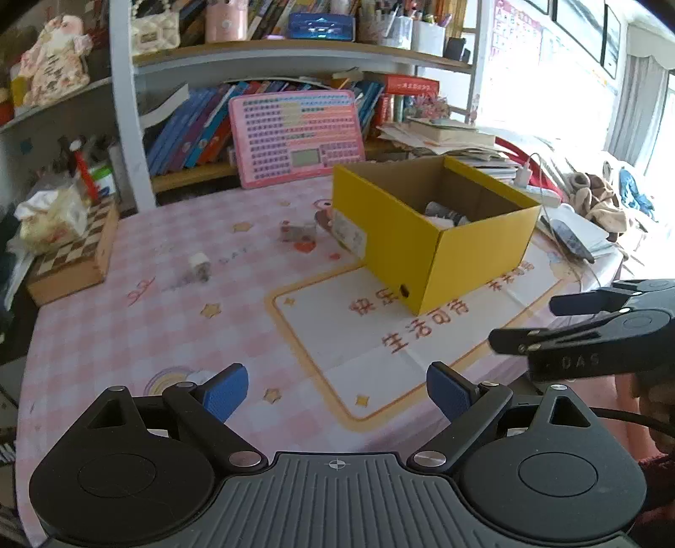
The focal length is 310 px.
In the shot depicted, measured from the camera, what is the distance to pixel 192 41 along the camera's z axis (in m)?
0.449

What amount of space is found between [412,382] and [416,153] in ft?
2.154

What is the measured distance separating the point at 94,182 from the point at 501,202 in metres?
0.815

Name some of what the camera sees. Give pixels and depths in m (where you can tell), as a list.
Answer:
- small white plug (197, 264): 0.391 m
- grey bottle (441, 210)
- pink checked cloth (126, 332): 0.324 m
- pink toy board (297, 134): 0.659 m
- shelf (270, 47)
- box (438, 249): 0.308 m

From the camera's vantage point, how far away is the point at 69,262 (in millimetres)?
351

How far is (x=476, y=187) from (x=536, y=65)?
1558 millimetres

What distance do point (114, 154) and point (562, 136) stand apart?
245.9cm

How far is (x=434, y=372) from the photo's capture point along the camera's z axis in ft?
0.424

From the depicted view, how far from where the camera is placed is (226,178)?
693 millimetres

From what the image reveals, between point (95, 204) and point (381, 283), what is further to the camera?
point (95, 204)

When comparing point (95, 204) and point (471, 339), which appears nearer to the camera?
point (471, 339)

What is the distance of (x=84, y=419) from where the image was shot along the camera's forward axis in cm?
6.2

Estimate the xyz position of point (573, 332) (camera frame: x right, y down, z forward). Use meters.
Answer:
(0.130, 0.023, 0.138)

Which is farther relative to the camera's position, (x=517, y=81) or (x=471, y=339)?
(x=517, y=81)

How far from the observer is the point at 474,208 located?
51.0 cm

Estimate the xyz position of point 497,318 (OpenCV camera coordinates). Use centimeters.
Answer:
(20.7, 3.5, 37.6)

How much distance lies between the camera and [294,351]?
0.326 meters

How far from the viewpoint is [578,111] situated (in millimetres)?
1556
